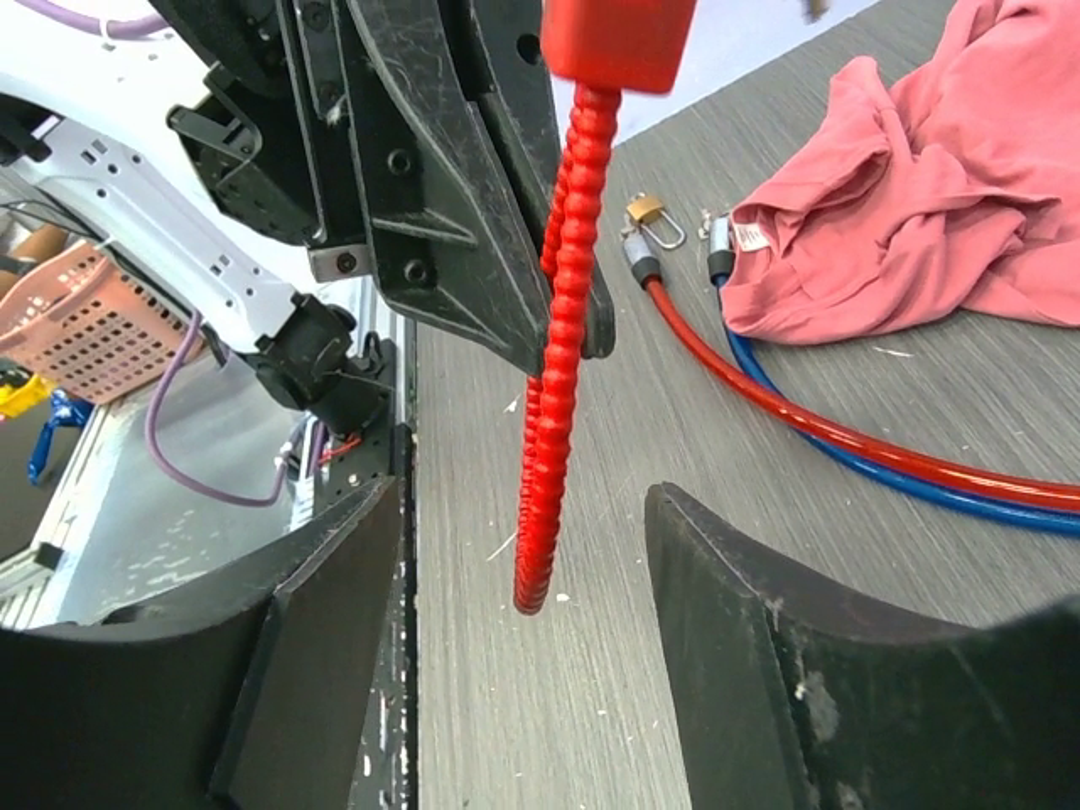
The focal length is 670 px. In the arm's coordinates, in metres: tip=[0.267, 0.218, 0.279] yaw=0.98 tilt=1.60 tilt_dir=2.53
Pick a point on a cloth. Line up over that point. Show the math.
Cloth: at (928, 203)
Spot straight below the gripper: (750, 768)
Gap right in the image ≈ 0.187 m
Gap up in the image ≈ 0.278 m
Image right, in the arm's axes = (cos(yaw), sin(yaw)) = (cos(0.98), sin(0.98)) = (0.557, 0.830)
Image up, in the arm's axes = (-sin(yaw), cos(yaw)) = (-0.830, 0.557)
Move = gap right × image right + gap up × image up = 0.187 × (0.557, 0.830) + 0.278 × (-0.830, 0.557) = (-0.127, 0.310) m
New position = tip + move = (0.267, 0.218) + (-0.127, 0.310) = (0.140, 0.528) m
Distance to move = √((-0.127)² + 0.310²) = 0.335 m
Lined up already (within 0.02 m)? 0.335 ≥ 0.02, so no
